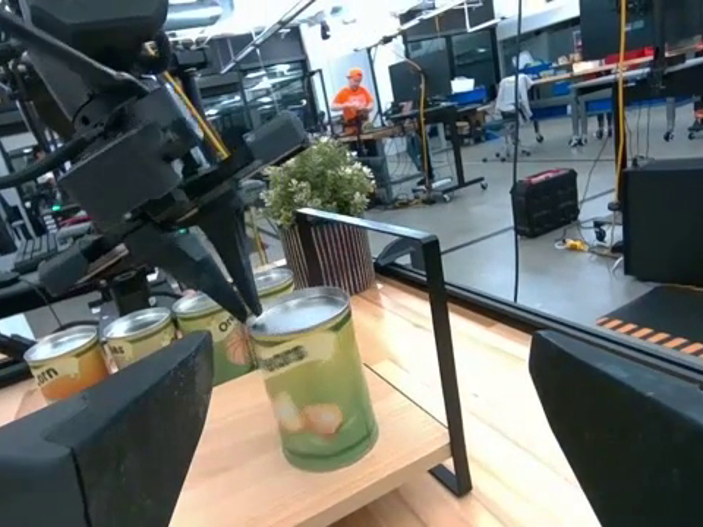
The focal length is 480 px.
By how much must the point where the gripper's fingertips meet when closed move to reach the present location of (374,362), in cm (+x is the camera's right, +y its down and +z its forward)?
(1.7, 8.7, 40.2)

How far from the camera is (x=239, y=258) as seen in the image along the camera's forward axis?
0.29 meters

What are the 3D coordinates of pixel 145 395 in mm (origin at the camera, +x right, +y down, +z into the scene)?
(-33, 21, 73)

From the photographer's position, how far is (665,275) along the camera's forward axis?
233.9cm

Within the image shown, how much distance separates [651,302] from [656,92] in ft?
3.78

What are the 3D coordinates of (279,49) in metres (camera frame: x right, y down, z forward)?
(-0.717, -2.107, 4.632)

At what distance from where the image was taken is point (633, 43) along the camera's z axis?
2.57 metres

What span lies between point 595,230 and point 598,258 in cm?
40.2

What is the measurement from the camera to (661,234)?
2310mm

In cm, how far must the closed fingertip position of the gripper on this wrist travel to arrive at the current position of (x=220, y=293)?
20.3

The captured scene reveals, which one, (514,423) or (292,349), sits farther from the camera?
(514,423)

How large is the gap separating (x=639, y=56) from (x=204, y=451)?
10.214 feet

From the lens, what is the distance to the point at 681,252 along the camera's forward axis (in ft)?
7.38

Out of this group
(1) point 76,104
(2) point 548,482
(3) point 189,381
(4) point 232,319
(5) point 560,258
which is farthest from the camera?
(5) point 560,258

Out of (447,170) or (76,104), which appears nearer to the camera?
(76,104)

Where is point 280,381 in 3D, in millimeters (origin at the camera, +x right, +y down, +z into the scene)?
(-42, 69, 276)

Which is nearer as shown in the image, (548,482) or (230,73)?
(548,482)

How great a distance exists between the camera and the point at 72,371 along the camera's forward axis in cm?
41.8

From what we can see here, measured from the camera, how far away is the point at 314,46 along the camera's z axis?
15.227 ft

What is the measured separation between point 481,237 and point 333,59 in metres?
2.50

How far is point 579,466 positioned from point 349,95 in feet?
15.46

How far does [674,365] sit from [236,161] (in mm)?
377

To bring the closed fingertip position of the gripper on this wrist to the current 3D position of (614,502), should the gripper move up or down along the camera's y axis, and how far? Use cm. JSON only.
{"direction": "down", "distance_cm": 2.2}

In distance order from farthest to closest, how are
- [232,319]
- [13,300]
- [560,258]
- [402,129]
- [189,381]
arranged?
1. [402,129]
2. [560,258]
3. [13,300]
4. [232,319]
5. [189,381]

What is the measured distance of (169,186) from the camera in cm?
23.1

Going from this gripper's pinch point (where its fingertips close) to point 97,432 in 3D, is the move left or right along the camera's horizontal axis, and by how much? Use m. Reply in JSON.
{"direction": "left", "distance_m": 0.040}

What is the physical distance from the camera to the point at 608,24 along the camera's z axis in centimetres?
265.2
